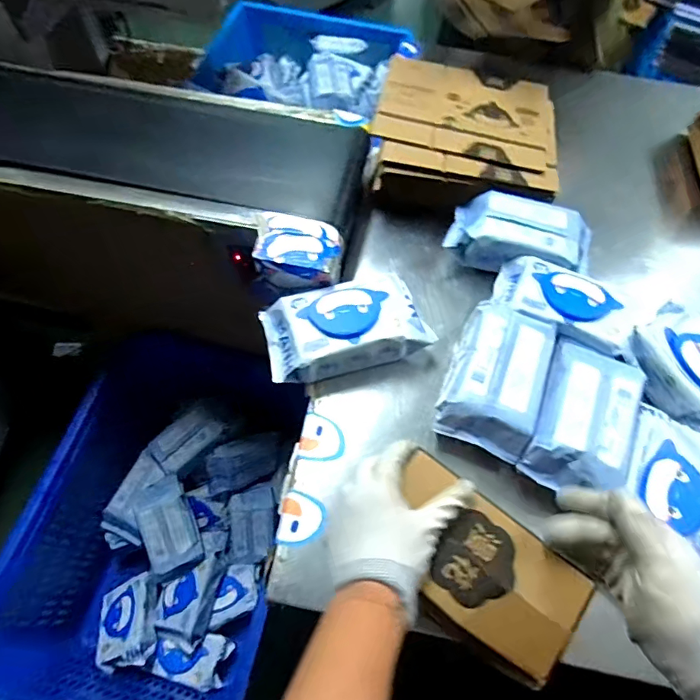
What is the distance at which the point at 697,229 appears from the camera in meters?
0.824

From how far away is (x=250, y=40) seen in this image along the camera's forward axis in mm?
1465

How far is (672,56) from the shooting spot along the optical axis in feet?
4.597

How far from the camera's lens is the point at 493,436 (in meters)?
0.584

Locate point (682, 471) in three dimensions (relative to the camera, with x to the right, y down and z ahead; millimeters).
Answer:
(379, 139, 544)

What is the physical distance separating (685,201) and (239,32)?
1.294 m

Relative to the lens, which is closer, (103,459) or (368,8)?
(103,459)

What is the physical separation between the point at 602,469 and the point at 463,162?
48.2cm

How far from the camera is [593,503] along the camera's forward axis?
15.49 inches

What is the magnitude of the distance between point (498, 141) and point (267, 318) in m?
0.464

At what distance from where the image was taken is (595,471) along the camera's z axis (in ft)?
1.770

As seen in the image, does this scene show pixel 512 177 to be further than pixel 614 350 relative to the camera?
Yes

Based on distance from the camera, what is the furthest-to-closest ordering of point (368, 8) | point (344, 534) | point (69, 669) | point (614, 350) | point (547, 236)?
point (368, 8) > point (69, 669) > point (547, 236) > point (614, 350) > point (344, 534)

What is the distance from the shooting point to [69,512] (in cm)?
102.4

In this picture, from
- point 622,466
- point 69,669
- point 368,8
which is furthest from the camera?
point 368,8

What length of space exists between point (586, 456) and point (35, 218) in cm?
123.3

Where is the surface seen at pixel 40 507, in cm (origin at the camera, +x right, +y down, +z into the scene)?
(-60.6, 30.9, 93.5)

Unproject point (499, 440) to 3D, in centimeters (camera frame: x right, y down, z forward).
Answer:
(18.3, 11.0, 58.3)

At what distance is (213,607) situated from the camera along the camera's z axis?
1.056m

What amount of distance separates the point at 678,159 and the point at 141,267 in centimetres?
121.3

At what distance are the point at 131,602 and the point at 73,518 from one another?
22.4cm

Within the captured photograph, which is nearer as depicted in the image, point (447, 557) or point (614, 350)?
point (447, 557)

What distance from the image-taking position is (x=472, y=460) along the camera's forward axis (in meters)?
0.630
